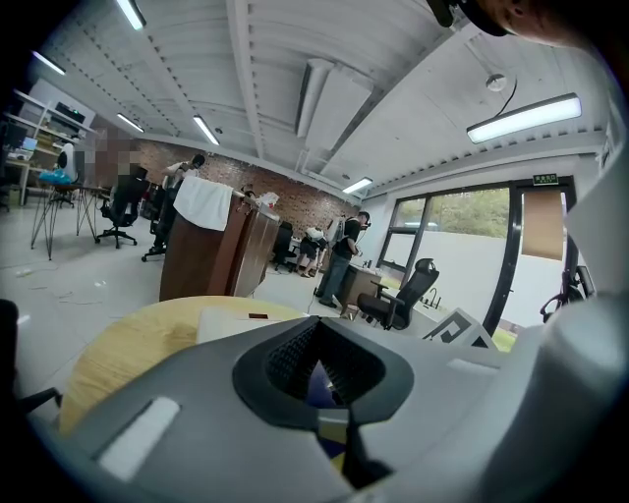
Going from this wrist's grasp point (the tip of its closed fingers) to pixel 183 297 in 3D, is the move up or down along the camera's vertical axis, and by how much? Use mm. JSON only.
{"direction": "down", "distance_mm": 248}

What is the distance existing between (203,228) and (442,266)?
311.6 cm

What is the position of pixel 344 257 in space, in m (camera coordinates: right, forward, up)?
(0.415, 2.135, -0.158)

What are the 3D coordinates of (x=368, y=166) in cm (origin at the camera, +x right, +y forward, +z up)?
(118.5, 304.1, 184.1)

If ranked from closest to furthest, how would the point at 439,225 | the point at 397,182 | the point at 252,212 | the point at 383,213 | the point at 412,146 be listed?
1. the point at 252,212
2. the point at 412,146
3. the point at 439,225
4. the point at 397,182
5. the point at 383,213

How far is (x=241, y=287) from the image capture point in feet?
3.670

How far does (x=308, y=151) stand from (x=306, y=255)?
231.8cm

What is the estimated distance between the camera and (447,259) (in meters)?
2.016

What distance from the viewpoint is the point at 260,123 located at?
245.0cm

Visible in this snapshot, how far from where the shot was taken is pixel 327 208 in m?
4.375

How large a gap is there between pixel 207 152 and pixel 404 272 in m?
6.070

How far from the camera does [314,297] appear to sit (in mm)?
2326

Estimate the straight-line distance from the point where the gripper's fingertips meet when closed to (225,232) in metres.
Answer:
0.786

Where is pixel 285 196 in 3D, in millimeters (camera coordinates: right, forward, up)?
(-874, 4081, 1439)

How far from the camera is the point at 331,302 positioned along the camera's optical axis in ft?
7.231

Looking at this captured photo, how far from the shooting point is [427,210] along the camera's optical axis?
256.8cm

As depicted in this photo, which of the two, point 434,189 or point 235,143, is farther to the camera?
point 235,143

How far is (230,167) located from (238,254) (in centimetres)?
406.2

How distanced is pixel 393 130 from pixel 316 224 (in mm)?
3026

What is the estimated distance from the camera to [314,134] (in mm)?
2096

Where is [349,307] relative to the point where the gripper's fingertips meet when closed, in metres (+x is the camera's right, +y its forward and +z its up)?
(0.466, 1.886, -0.817)

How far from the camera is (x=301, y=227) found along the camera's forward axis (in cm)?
423.1

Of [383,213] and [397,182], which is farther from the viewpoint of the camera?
[383,213]

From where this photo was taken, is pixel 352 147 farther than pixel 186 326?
Yes

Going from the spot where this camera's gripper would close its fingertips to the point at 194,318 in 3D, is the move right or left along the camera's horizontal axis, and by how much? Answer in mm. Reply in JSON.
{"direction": "left", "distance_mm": 284}

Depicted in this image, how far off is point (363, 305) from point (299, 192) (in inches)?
144.00

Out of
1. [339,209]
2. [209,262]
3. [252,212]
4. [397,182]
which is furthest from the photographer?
[339,209]
